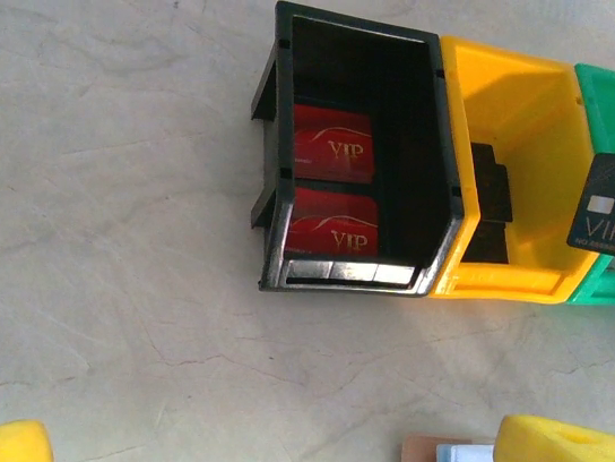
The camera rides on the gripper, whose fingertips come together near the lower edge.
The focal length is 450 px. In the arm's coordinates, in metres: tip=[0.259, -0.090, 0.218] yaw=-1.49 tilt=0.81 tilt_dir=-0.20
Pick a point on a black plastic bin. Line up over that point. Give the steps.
Black plastic bin: at (377, 73)
Where the gripper would land: (181, 426)
Gap right in the image ≈ 0.128 m
Gap up in the image ≈ 0.252 m
Image right, in the arm's axes = (cos(yaw), sin(yaw)) = (cos(-1.49), sin(-1.49)) = (0.081, -0.997)
Image up, in the arm's axes = (-sin(yaw), cos(yaw)) = (0.997, 0.081)
Move = gap right * image right + gap up * image up = 0.128 * (0.081, -0.997) + 0.252 * (0.997, 0.081) = (0.262, -0.107) m
Target = tip + move = (0.259, -0.090) + (0.262, -0.107) = (0.521, -0.197) m
Distance to move = sqrt(0.262^2 + (-0.107)^2) = 0.283 m
Lined up before moving (within 0.02 m)? 0.283 >= 0.02, so no
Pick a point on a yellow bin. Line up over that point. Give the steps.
Yellow bin: at (514, 102)
Where the gripper would land: (181, 426)
Gap right in the image ≈ 0.254 m
Gap up in the image ≈ 0.249 m
Image right, in the arm's axes = (cos(yaw), sin(yaw)) = (cos(-1.49), sin(-1.49)) = (0.081, -0.997)
Image up, in the arm's axes = (-sin(yaw), cos(yaw)) = (0.997, 0.081)
Move = gap right * image right + gap up * image up = 0.254 * (0.081, -0.997) + 0.249 * (0.997, 0.081) = (0.269, -0.233) m
Target = tip + move = (0.259, -0.090) + (0.269, -0.233) = (0.528, -0.323) m
Distance to move = sqrt(0.269^2 + (-0.233)^2) = 0.356 m
Lined up before moving (within 0.02 m)? 0.356 >= 0.02, so no
